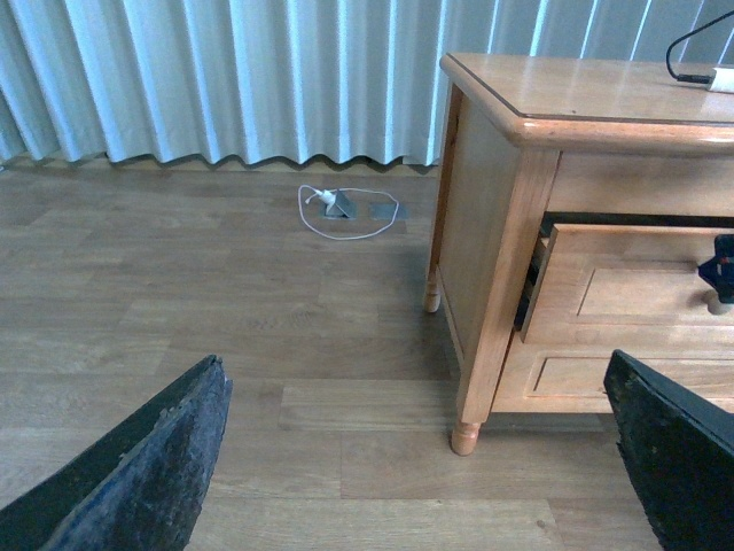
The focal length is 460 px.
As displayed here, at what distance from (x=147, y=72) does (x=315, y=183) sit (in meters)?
0.642

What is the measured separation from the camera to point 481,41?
1.472 m

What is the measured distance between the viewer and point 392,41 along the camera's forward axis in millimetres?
1467

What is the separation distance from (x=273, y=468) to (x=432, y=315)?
48.3 centimetres

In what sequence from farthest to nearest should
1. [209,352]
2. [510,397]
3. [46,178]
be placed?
[46,178]
[209,352]
[510,397]

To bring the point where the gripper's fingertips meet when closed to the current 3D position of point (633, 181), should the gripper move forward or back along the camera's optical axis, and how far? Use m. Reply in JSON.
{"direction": "forward", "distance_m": 0.336}

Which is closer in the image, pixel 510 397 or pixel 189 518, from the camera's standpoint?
pixel 189 518

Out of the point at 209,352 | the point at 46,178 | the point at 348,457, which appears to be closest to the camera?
the point at 348,457

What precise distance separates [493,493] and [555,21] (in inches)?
56.59

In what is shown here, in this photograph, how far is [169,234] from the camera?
4.218ft

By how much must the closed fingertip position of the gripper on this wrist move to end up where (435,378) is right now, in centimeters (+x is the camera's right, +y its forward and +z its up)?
(11.8, 75.1, -16.1)

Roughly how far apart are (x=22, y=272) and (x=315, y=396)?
832mm

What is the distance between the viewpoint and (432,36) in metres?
1.474

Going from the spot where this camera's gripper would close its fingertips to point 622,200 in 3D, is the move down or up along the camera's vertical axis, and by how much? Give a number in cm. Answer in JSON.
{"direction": "up", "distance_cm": 9.9}

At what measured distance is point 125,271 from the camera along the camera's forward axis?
1118mm

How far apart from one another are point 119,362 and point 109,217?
0.681 m

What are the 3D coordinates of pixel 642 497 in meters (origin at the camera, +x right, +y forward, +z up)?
(0.054, 0.089, -0.042)

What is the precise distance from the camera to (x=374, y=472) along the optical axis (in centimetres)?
68.3

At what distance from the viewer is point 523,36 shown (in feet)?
4.788

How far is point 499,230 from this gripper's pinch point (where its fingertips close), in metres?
0.405

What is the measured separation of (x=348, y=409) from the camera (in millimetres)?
783

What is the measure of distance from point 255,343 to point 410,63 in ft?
3.674

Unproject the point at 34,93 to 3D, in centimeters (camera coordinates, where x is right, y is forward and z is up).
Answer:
(-111.1, 152.0, 63.0)

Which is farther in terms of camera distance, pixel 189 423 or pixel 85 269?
pixel 85 269

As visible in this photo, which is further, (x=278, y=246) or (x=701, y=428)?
(x=278, y=246)

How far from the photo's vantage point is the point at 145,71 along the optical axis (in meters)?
1.457

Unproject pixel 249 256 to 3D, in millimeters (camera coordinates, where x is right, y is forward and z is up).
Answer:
(-307, 1202, 66)
